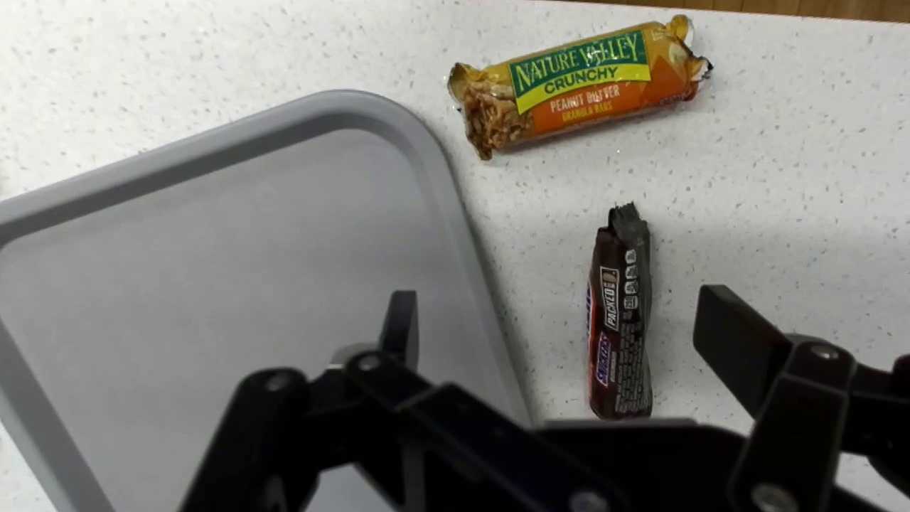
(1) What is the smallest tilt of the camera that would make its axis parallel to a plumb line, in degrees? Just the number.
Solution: 16
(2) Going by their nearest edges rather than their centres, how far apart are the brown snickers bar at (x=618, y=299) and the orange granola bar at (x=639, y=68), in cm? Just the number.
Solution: 4.7
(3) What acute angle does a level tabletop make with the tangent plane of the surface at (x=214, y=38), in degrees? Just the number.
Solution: 0
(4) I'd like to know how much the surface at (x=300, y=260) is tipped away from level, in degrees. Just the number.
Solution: 0
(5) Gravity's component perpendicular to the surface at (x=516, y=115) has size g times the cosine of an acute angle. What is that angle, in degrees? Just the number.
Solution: 6
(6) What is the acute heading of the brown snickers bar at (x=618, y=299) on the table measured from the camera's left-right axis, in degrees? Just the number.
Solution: 85
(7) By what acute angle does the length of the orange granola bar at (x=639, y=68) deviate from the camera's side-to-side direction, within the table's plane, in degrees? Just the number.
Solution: 17
